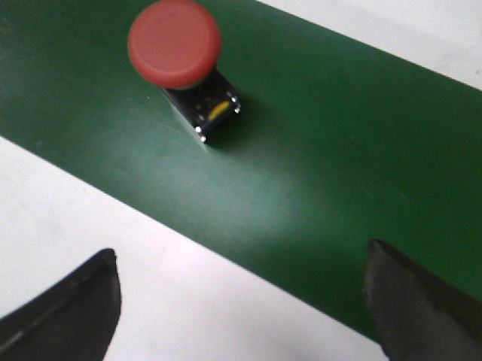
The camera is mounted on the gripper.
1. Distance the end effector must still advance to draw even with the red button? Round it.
5 centimetres in the pointing direction.
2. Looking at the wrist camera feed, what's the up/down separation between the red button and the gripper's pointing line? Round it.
Roughly 7 centimetres up.
